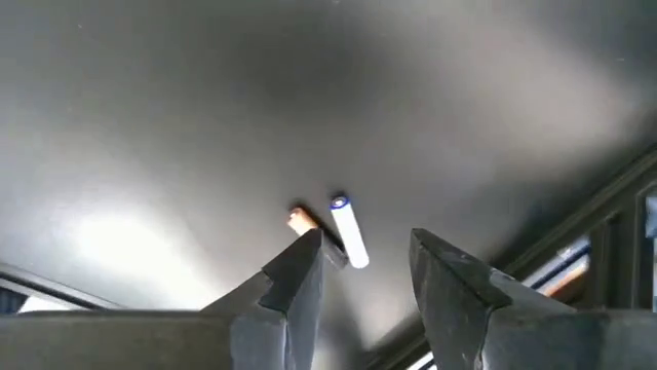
[request] How far is the white battery at (349,231) from my fingertips (metres)? Roughly is fine. Answer in a sentence.
[reply] It measures 0.06 m.
